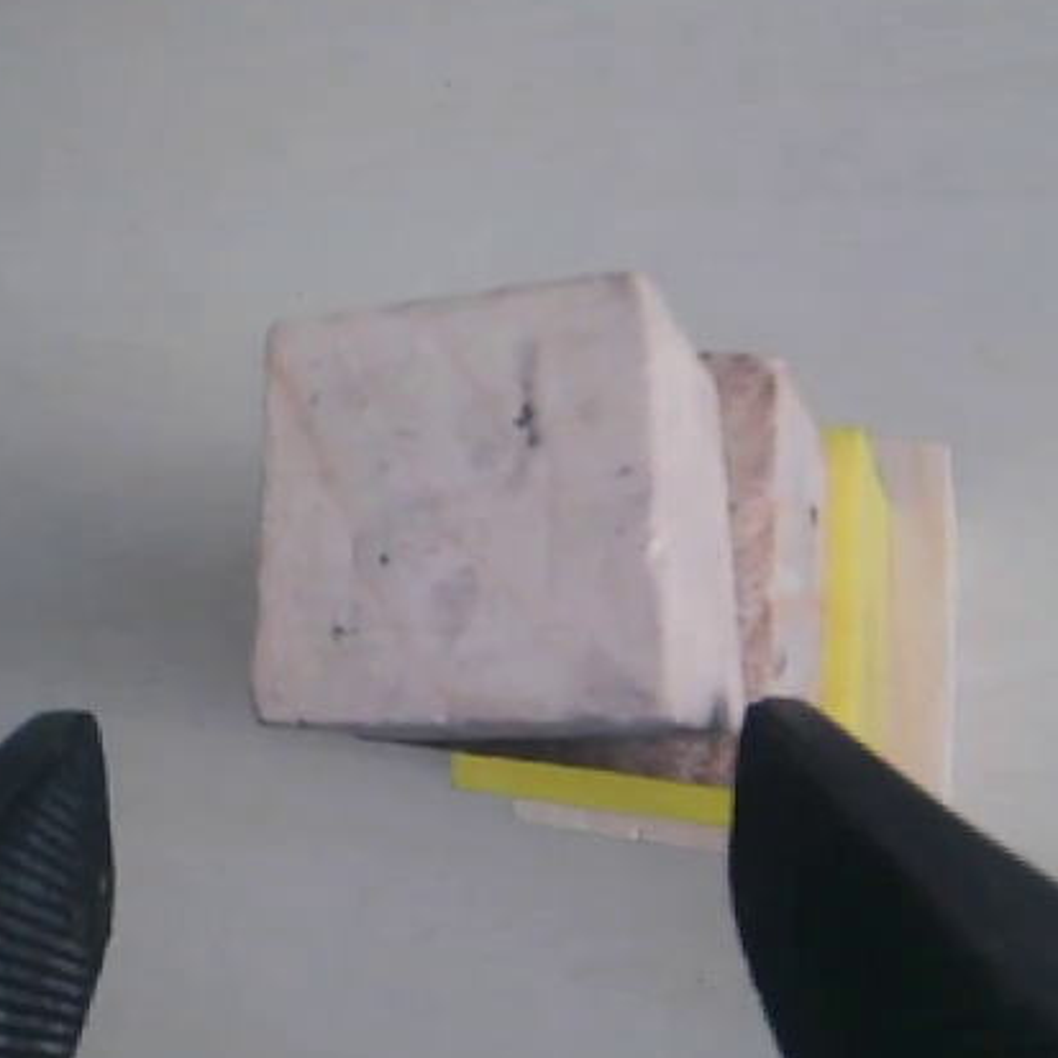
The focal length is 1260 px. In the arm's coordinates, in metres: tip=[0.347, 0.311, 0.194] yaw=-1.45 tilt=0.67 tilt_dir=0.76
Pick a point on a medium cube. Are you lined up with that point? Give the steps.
Medium cube: pixel (774, 521)
Spot straight below the gripper: (615, 754)
Gap right in the image ≈ 0.029 m
Gap up in the image ≈ 0.030 m
Image right, in the arm's axes = (cos(yaw), sin(yaw)) = (cos(-1.45), sin(-1.45)) = (0.121, -0.993)
Image up, in the arm's axes = (-sin(yaw), cos(yaw)) = (0.993, 0.121)
Move = gap right × image right + gap up × image up = 0.029 × (0.121, -0.993) + 0.030 × (0.993, 0.121) = (0.033, -0.025) m
New position = tip + move = (0.347, 0.311) + (0.033, -0.025) = (0.380, 0.286) m
Distance to move = √(0.033² + (-0.025)²) = 0.041 m
Lined up (within 0.02 m)? 0.041 ≥ 0.02, so no
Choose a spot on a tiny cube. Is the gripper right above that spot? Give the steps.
Tiny cube: pixel (475, 511)
Spot straight below the gripper: (615, 754)
Gap right in the image ≈ 0.007 m, ignoring height (the point only appears left of the landing spot because of the viewpoint)
Gap up in the image ≈ 0.026 m
Image right, in the arm's axes = (cos(yaw), sin(yaw)) = (cos(-1.45), sin(-1.45)) = (0.121, -0.993)
Image up, in the arm's axes = (-sin(yaw), cos(yaw)) = (0.993, 0.121)
Move = gap right × image right + gap up × image up = 0.007 × (0.121, -0.993) + 0.026 × (0.993, 0.121) = (0.027, -0.004) m
New position = tip + move = (0.347, 0.311) + (0.027, -0.004) = (0.374, 0.307) m
Distance to move = √(0.027² + (-0.004)²) = 0.027 m
Lined up (within 0.02 m)? 0.027 ≥ 0.02, so no
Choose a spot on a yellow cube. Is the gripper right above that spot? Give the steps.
Yellow cube: pixel (851, 577)
Spot straight below the gripper: (615, 754)
Gap right in the image ≈ 0.032 m
Gap up in the image ≈ 0.026 m
Image right, in the arm's axes = (cos(yaw), sin(yaw)) = (cos(-1.45), sin(-1.45)) = (0.121, -0.993)
Image up, in the arm's axes = (-sin(yaw), cos(yaw)) = (0.993, 0.121)
Move = gap right × image right + gap up × image up = 0.032 × (0.121, -0.993) + 0.026 × (0.993, 0.121) = (0.030, -0.029) m
New position = tip + move = (0.347, 0.311) + (0.030, -0.029) = (0.377, 0.282) m
Distance to move = √(0.030² + (-0.029)²) = 0.042 m
Lined up (within 0.02 m)? 0.042 ≥ 0.02, so no
